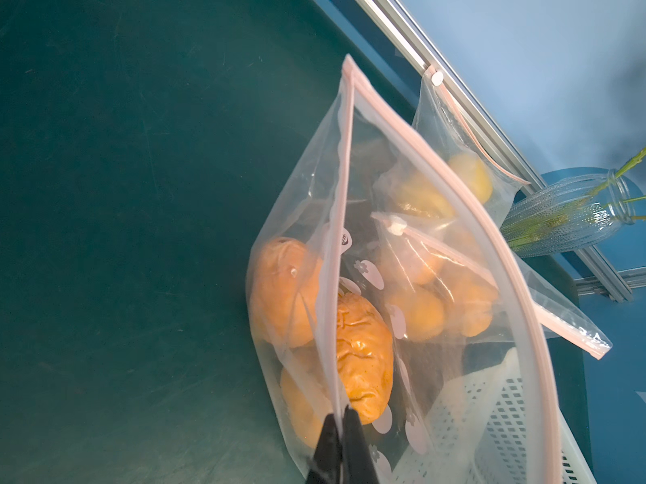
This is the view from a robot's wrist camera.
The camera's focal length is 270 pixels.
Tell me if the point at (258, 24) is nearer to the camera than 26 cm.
No
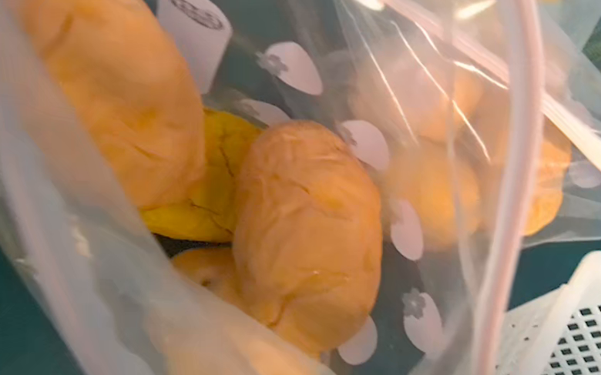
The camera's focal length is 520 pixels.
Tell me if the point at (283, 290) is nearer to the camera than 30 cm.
Yes
